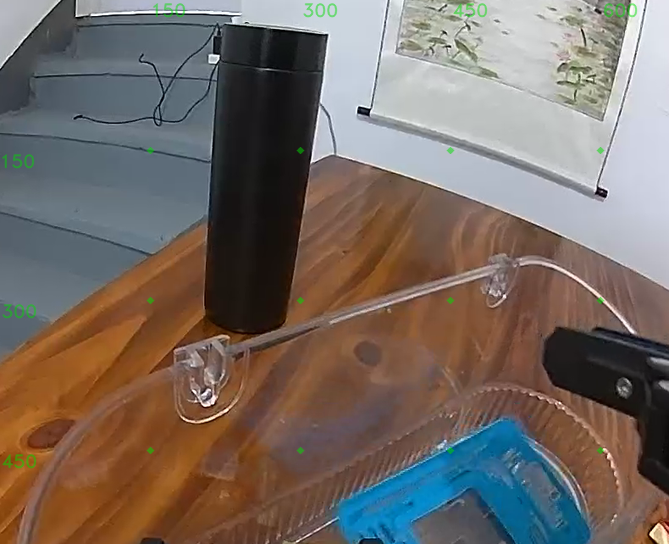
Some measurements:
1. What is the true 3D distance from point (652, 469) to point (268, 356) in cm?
12.1 centimeters
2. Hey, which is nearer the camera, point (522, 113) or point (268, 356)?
Point (268, 356)
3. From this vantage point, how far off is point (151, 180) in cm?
150.4 centimeters
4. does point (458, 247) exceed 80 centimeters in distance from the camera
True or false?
False
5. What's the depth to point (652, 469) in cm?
7.3 centimeters
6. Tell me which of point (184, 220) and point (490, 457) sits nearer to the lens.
Point (490, 457)
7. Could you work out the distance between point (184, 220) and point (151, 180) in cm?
21.7 centimeters
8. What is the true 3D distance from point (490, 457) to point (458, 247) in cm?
35.6 centimeters
